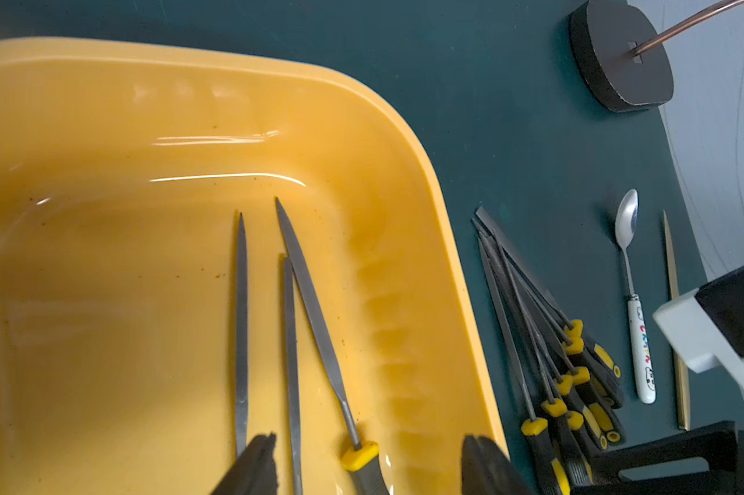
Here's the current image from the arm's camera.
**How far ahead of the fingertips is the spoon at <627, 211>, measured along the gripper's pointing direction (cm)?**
approx. 27.6 cm

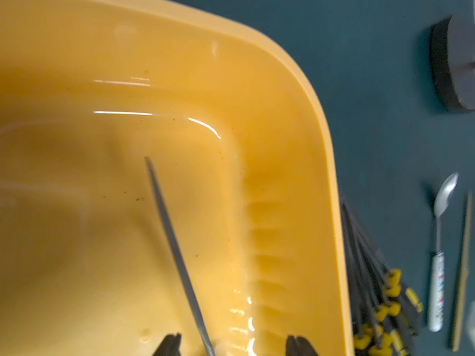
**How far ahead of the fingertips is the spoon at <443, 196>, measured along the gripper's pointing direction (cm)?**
approx. 23.8 cm

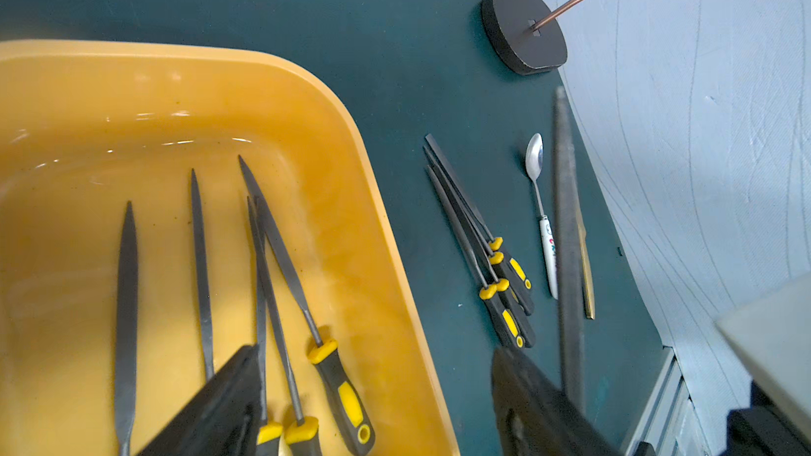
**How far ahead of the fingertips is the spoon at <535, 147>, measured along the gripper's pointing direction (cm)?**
approx. 30.8 cm

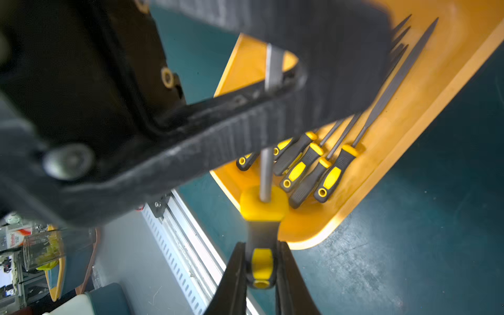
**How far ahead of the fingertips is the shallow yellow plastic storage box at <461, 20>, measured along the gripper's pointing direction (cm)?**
approx. 10.6 cm

